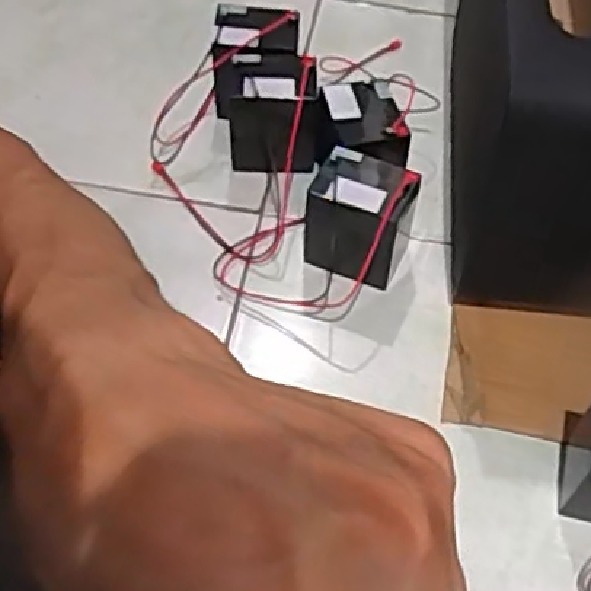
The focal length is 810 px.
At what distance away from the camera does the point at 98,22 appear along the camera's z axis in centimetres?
105.7

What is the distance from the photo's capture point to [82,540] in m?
0.151

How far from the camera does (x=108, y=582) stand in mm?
143

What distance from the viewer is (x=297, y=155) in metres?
0.884

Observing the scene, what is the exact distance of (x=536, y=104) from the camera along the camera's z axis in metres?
0.619

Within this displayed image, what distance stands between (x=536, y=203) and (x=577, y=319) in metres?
0.240

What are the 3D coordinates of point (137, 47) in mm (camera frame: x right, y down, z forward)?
(-189, -299, 1036)

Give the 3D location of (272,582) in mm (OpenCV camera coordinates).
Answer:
(-3, 46, 127)

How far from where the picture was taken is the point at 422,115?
0.931 meters

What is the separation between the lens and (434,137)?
93.8 centimetres

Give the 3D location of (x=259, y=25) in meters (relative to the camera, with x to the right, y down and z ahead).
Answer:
(-0.035, -0.282, 0.889)

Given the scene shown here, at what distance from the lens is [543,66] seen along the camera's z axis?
0.630 m

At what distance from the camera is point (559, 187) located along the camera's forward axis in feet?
3.168
